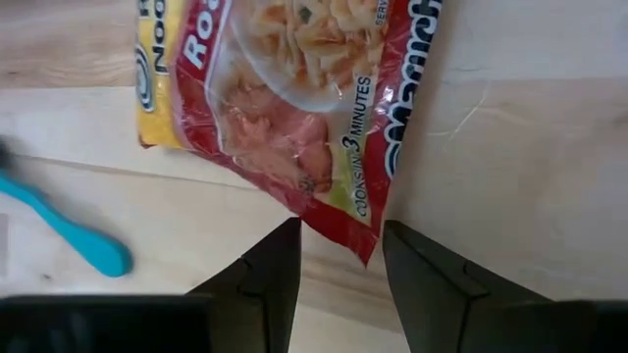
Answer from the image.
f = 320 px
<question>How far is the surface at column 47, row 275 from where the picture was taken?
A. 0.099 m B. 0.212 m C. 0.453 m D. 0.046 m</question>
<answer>B.</answer>
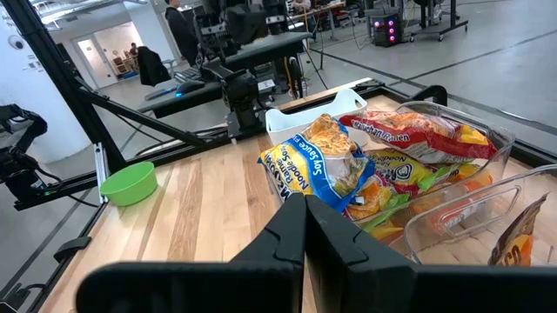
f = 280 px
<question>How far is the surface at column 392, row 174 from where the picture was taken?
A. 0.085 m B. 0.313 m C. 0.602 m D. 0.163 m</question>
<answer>B.</answer>
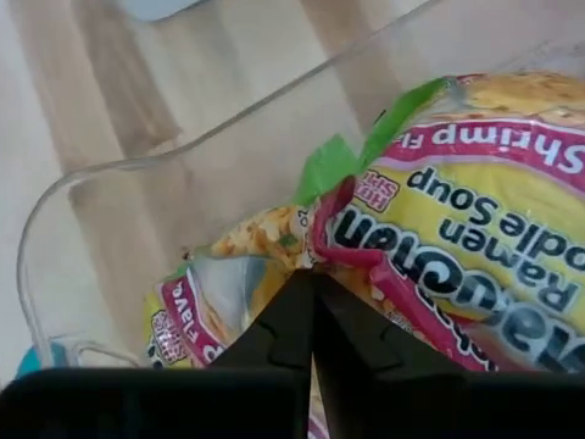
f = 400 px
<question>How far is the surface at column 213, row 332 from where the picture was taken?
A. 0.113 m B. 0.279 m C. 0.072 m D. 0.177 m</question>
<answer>A.</answer>
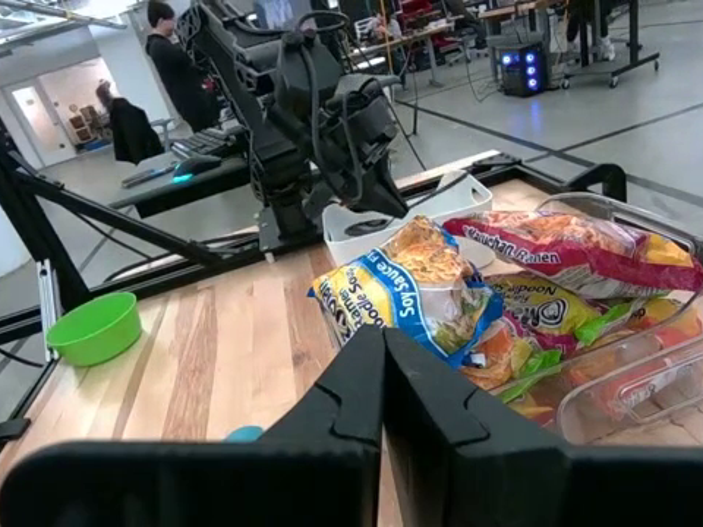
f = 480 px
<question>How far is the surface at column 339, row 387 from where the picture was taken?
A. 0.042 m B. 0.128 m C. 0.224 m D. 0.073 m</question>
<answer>D.</answer>
